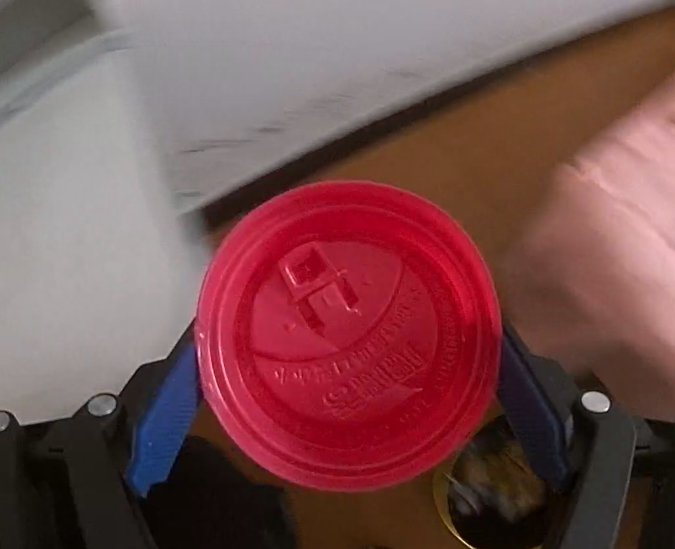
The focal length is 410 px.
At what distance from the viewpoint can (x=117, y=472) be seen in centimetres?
6.1

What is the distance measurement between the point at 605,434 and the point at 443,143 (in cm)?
107.2

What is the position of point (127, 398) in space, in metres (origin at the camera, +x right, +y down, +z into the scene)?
(-0.048, 0.030, 0.081)

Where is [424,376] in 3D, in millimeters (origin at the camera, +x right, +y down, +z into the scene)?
(24, 29, 109)

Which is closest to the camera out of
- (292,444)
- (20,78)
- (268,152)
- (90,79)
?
(292,444)

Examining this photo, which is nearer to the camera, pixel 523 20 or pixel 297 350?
pixel 297 350

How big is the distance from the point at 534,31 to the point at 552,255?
3.237 feet

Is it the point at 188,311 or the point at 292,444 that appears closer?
the point at 292,444

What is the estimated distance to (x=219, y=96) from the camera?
0.727 metres

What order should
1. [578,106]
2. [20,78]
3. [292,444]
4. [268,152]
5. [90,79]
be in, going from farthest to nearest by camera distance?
1. [578,106]
2. [268,152]
3. [20,78]
4. [90,79]
5. [292,444]

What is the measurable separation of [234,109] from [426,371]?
31.12 inches

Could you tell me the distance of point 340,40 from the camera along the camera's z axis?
0.754m

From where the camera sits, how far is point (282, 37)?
0.686 m

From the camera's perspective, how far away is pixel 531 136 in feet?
3.305

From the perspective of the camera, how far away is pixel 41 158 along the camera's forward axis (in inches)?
10.47

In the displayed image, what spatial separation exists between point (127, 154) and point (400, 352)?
0.771 ft

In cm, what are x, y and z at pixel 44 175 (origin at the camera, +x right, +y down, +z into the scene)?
(-23.6, -6.9, 25.5)

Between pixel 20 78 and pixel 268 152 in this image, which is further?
pixel 268 152

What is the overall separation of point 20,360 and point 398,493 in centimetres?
69.1

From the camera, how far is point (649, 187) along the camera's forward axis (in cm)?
42.4

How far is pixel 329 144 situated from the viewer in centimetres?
98.5

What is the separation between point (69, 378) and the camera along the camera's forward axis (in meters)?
0.179

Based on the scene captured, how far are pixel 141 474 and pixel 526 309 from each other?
0.544 m
